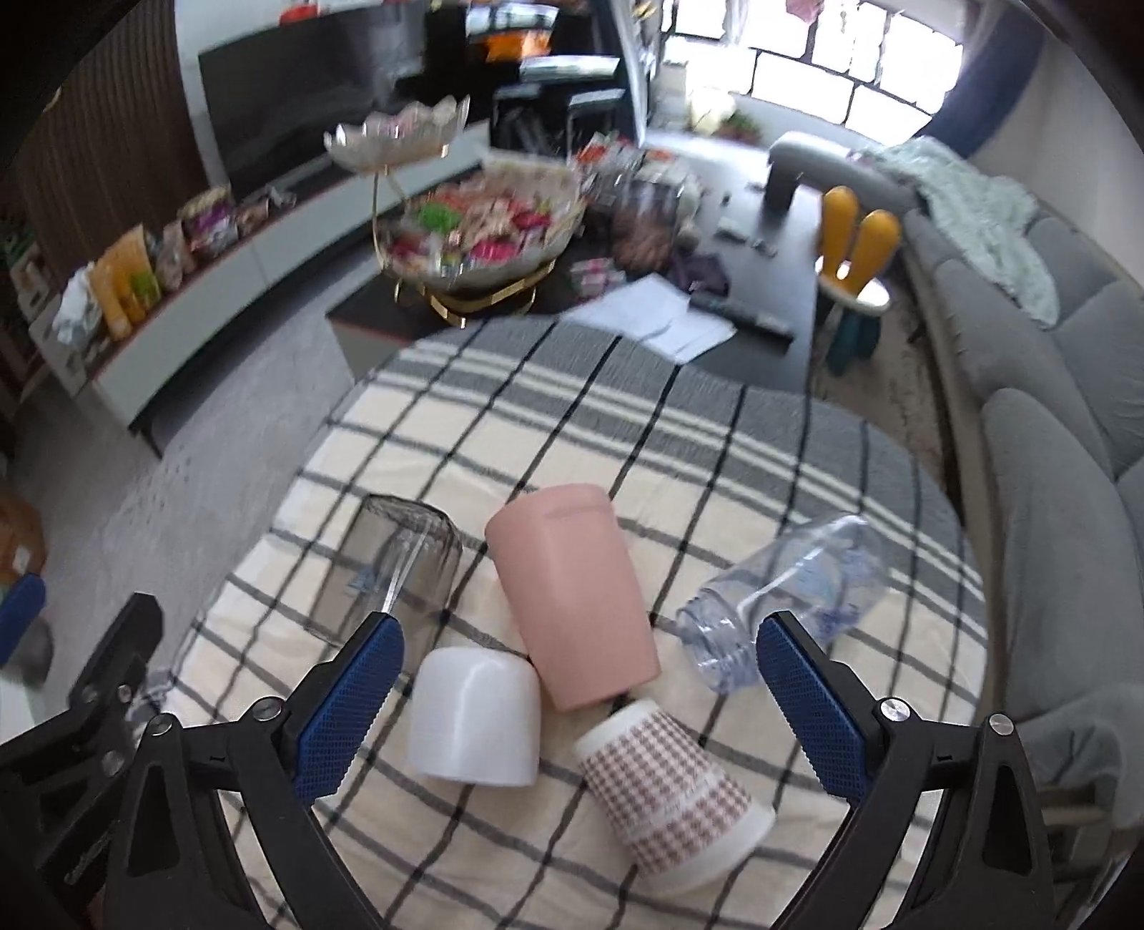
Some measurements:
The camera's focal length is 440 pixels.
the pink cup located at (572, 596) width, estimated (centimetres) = 6.7
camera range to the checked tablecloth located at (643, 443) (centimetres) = 32.2
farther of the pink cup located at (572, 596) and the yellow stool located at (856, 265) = yellow stool
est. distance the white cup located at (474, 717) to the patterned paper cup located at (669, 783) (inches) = 3.5
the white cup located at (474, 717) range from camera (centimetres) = 16.9
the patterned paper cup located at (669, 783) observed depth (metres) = 0.158
